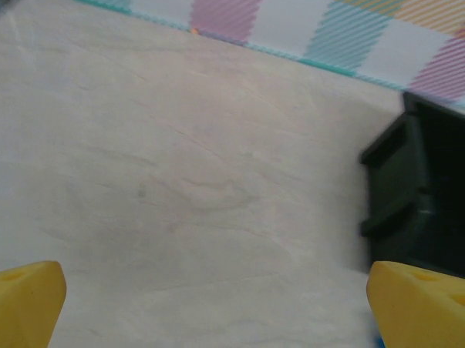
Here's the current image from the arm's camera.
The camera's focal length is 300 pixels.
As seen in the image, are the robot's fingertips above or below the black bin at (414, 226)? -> below
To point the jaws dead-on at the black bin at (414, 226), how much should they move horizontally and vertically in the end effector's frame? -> 14.2 cm to the right, 6.1 cm down
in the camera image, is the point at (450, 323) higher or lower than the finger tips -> lower
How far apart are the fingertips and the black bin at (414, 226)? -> 18.6 cm
